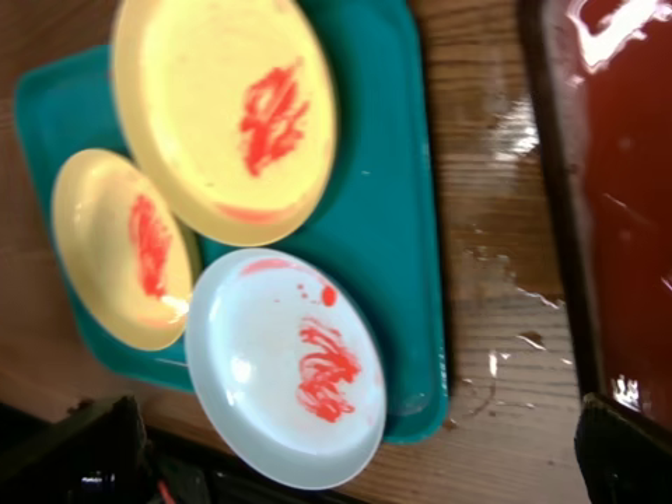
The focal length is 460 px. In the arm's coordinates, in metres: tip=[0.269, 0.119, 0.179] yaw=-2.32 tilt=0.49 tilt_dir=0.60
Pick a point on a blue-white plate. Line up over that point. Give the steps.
Blue-white plate: at (263, 366)
Going straight down, the gripper lands at: (515, 218)
Offset right in the image ≈ -0.182 m
Offset up in the image ≈ -0.148 m
Image right, in the arm's axes = (cos(yaw), sin(yaw)) = (cos(-2.32), sin(-2.32)) = (-0.681, -0.732)
Image up, in the arm's axes = (-sin(yaw), cos(yaw)) = (0.732, -0.681)
Move = offset right * image right + offset up * image up = -0.182 * (-0.681, -0.732) + (-0.148) * (0.732, -0.681) = (0.016, 0.234) m
Target = tip + move = (0.269, 0.119) + (0.016, 0.234) = (0.285, 0.353) m
Distance to move = sqrt(0.016^2 + 0.234^2) = 0.235 m
Lined up before the move (within 0.02 m)? 0.235 >= 0.02, so no
